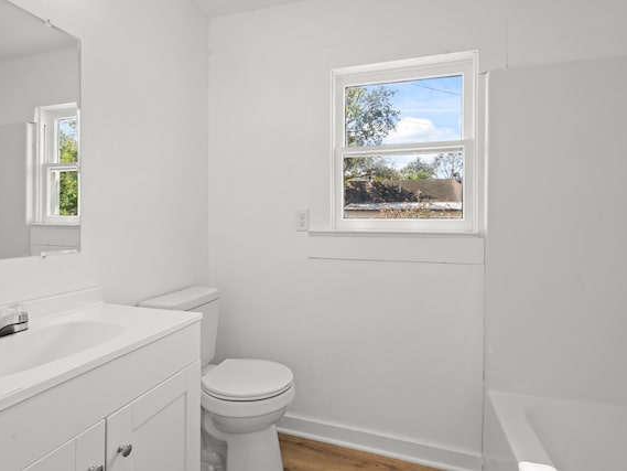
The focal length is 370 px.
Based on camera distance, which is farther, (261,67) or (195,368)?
(261,67)

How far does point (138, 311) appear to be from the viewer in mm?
1334

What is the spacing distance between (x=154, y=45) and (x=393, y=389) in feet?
6.77

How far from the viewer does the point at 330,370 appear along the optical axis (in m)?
1.99

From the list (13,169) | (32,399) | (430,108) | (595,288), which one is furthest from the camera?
(430,108)

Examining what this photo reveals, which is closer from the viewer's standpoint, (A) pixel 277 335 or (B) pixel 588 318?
(B) pixel 588 318

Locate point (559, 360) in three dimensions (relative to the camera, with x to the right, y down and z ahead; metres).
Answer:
(1.05, 0.53, 1.59)

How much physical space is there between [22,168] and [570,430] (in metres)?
2.25

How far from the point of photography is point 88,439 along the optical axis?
87 cm

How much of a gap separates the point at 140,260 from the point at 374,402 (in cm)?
135

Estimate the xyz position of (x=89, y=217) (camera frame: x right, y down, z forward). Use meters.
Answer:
(-0.88, -0.07, 1.45)

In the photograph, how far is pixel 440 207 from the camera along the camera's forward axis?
6.28 ft

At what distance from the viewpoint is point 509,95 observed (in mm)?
1639

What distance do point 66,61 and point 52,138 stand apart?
293mm

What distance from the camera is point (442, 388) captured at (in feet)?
5.93

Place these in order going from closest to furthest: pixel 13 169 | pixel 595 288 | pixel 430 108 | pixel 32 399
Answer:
pixel 32 399
pixel 13 169
pixel 595 288
pixel 430 108

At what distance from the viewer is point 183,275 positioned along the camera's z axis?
2.01m

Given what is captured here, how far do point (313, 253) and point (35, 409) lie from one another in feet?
4.59

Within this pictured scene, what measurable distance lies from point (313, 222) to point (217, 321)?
763mm

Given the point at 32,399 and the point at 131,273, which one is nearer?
the point at 32,399

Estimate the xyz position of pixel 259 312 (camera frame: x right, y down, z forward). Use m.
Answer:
(-0.31, 0.44, 2.12)

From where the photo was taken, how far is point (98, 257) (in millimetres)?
1493

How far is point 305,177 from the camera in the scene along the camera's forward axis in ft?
6.63
